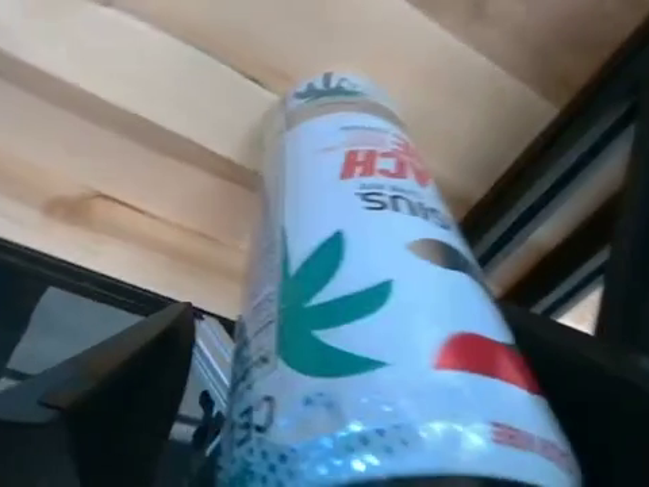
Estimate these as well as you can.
> The white can @ <371, 311> and the spot at <638, 348>: distance? Roughly is fine. Reply in plain English.
From the white can @ <371, 311> to the spot at <638, 348> it is 11 cm.
> Work out how far the spot at <357, 407> is from the spot at <123, 22>. Roughly is fine. Reply in plain English.
The direct distance between the spot at <357, 407> and the spot at <123, 22> works out to 17 cm.
> What's the depth to the white can @ <371, 311>? Roughly is fine. Reply in plain English.
Measured from the camera, the white can @ <371, 311> is 8 cm away.
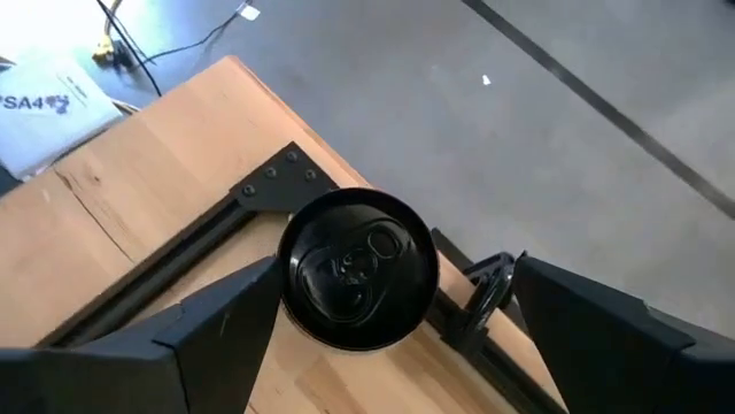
> The soda can @ <358, 268> and the spot at <296, 198>: distance? Roughly is fine. Reply in plain English.
From the soda can @ <358, 268> to the spot at <296, 198> it is 16 cm.
> Work out how far the spot at <497, 229> is from the spot at <252, 24>. Roughly is fine. Reply in plain English.
The direct distance between the spot at <497, 229> and the spot at <252, 24> works out to 121 cm.
> What's the depth to the soda can @ <358, 268>? Roughly is fine. Reply in plain English.
Measured from the camera, the soda can @ <358, 268> is 12 cm away.
